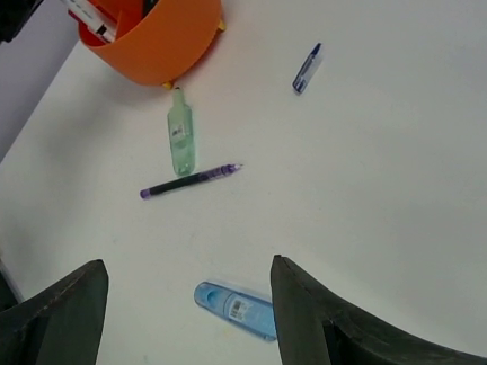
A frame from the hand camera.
To push the orange cup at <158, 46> toward the blue pen at <312, 61>, which side of the orange cup does my hand go on, left or right, from the camera's view? Answer: left
If you push the blue-capped bottle at <250, 313> sideways from its right side, as seen from the camera, does it move away from the gripper or toward the gripper? Answer: toward the gripper
To make space for a caption beside the blue pen at <312, 61>, away from the orange cup, should the image be padded on the right or left edge? Answer: right
If the photo is trimmed a little at a time from the bottom, which of the blue pen at <312, 61> or the blue-capped bottle at <250, 313> gets cut off first? Answer: the blue-capped bottle
To slide the white pen at <80, 7> away from the centre of the photo, which side of it should I push, left or right? Answer: right
With y measured upward from the image's bottom edge, is the y of the orange cup greater than the y of the blue-capped bottle at <250, 313>? Answer: yes
